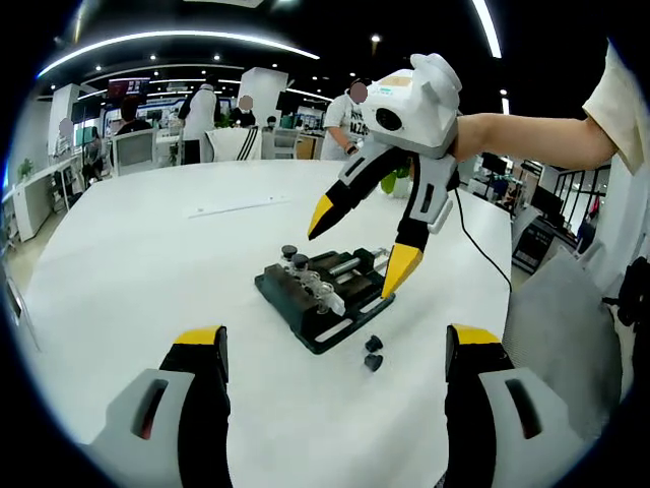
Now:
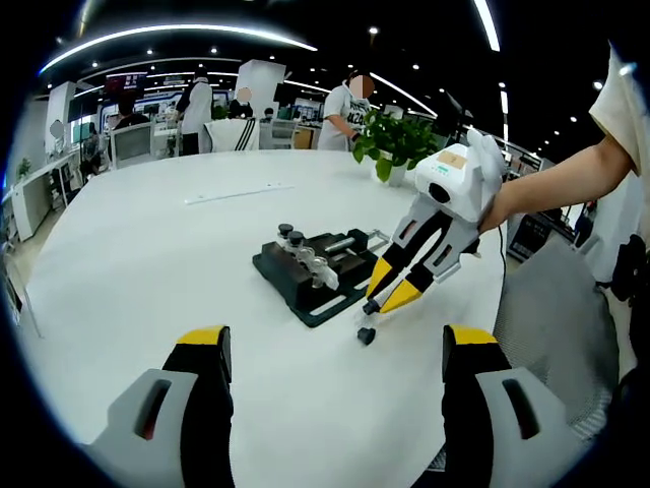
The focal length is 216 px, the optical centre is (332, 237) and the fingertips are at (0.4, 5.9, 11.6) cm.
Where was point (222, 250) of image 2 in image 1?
[223, 269]
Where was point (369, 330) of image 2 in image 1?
[376, 357]
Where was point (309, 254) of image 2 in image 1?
[314, 279]
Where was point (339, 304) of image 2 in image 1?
[345, 329]
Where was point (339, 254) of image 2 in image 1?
[345, 275]
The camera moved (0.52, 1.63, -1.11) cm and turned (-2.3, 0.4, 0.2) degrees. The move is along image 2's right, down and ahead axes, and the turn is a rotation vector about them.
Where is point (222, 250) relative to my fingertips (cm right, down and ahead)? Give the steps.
In image 1: (223, 269)
Lens distortion: too large to triangulate
Depth by eye ≈ 29.7 cm
Right of the camera ≈ -16.7 cm
Down from the camera ≈ 2.0 cm
From the fingertips = (right, down, depth) - fingertips = (-16.7, 2.0, 29.7) - (0.4, 5.9, 11.6) = (-17.1, -3.9, 18.1) cm
Is that point where the fingertips would close? no
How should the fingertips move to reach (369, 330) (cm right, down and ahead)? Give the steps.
In image 1: (376, 357)
Lens distortion: too large to triangulate
Depth by eye ≈ 20.6 cm
Right of the camera ≈ 3.8 cm
Down from the camera ≈ 9.7 cm
From the fingertips = (right, down, depth) - fingertips = (3.8, 9.7, 20.6) - (0.4, 5.9, 11.6) = (3.4, 3.8, 9.0) cm
Is that point where the fingertips would close? no
